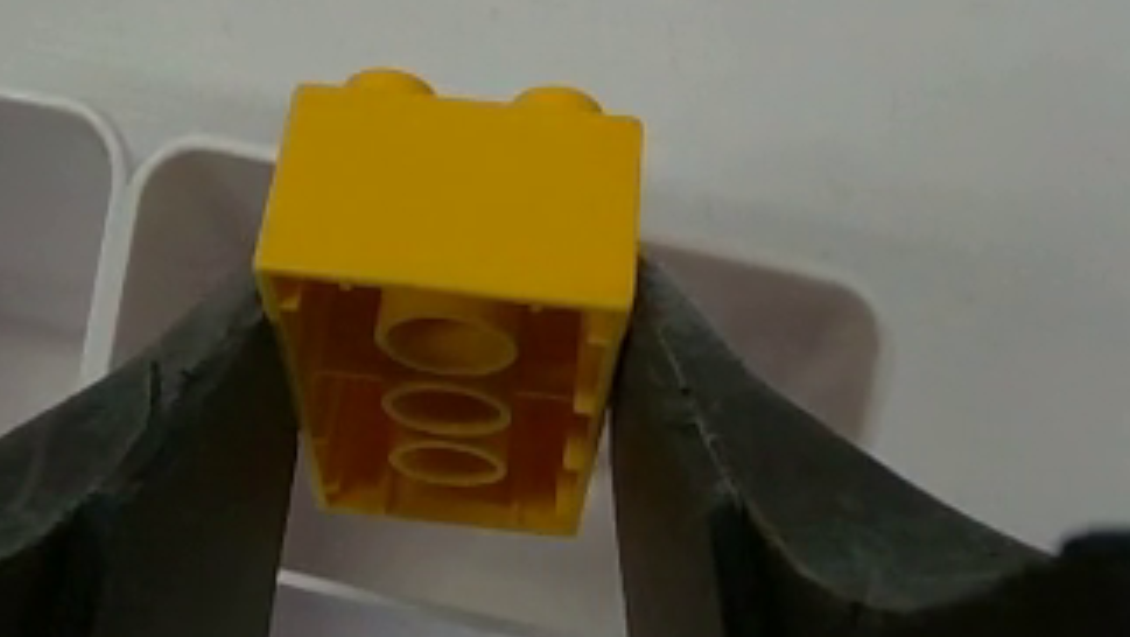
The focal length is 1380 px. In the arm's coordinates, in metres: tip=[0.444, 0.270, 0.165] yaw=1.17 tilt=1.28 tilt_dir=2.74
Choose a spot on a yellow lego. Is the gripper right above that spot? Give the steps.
Yellow lego: pixel (449, 306)
Spot straight below the gripper: (451, 293)
Gap right in the picture ≈ 0.001 m
Gap up in the picture ≈ -0.008 m
Picture right, in the arm's axes = (cos(yaw), sin(yaw)) = (cos(1.17), sin(1.17)) = (0.390, 0.921)
Picture up, in the arm's axes = (-sin(yaw), cos(yaw)) = (-0.921, 0.390)
Move = gap right × picture right + gap up × picture up = 0.001 × (0.390, 0.921) + (-0.008) × (-0.921, 0.390) = (0.008, -0.002) m
Target = tip + move = (0.444, 0.270) + (0.008, -0.002) = (0.452, 0.268) m
Length of the move = √(0.008² + (-0.002)²) = 0.008 m
Lined up (within 0.02 m)? 0.008 < 0.02, so yes
